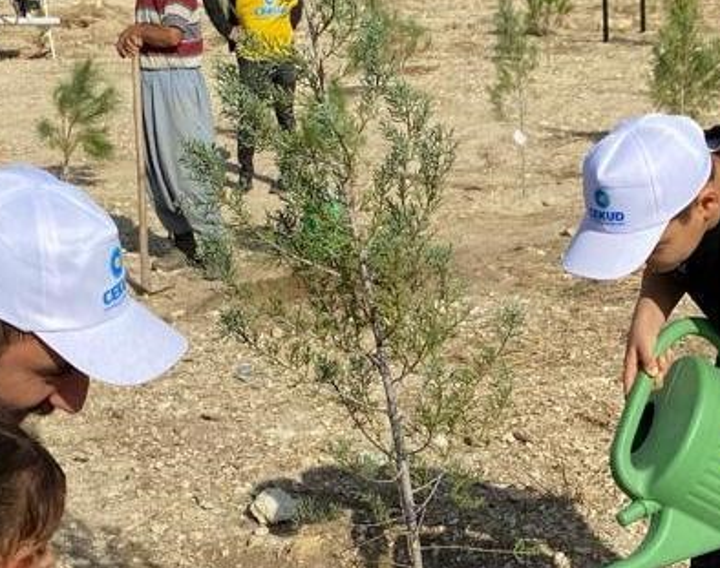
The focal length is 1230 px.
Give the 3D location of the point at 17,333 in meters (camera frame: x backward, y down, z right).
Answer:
(-1.38, 0.06, -0.38)

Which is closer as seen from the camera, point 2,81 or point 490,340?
point 490,340

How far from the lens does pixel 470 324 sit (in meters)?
4.97

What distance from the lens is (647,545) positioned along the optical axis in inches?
87.8

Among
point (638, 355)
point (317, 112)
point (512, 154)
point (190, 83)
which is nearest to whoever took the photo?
point (317, 112)

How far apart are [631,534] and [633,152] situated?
1672 mm

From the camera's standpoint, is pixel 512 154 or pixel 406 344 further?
pixel 512 154

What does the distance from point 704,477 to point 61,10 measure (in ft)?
58.8

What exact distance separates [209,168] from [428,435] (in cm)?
72

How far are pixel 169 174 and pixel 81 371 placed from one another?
4512 mm

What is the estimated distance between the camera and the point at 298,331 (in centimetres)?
245

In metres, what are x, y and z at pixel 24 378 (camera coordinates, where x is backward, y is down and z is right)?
(-1.43, 0.11, -0.39)

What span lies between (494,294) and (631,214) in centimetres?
322

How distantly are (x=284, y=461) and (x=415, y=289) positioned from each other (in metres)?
1.71

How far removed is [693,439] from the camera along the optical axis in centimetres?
221

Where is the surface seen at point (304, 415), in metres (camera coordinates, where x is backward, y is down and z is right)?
(-4.28, 0.45, -0.19)

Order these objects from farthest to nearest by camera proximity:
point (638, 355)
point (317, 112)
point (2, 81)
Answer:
1. point (2, 81)
2. point (638, 355)
3. point (317, 112)

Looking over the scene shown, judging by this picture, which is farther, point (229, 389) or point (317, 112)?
point (229, 389)

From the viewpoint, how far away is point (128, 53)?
560 centimetres

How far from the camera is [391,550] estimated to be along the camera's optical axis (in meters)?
3.40

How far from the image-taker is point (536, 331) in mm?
4846

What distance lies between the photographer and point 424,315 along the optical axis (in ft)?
7.67

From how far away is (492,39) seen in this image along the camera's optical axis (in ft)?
46.6
